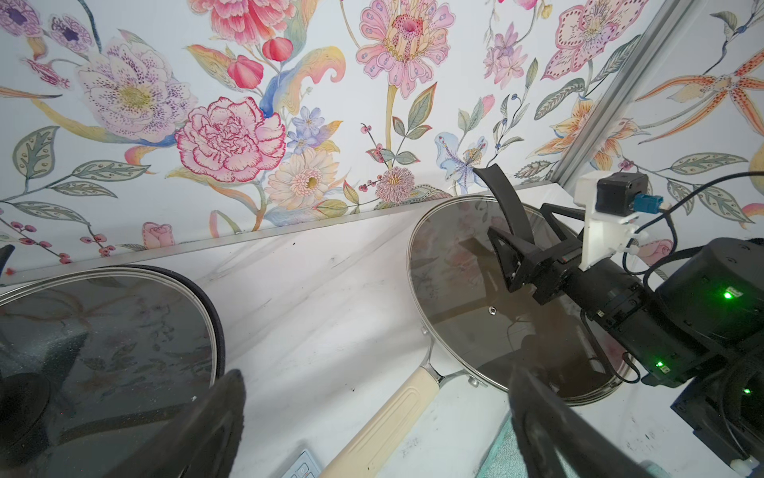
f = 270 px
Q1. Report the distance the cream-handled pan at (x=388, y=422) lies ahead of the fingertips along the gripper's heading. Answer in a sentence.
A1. Counting only the direction the gripper points, the cream-handled pan at (x=388, y=422) is ahead of the jaw tips by 0.079 m.

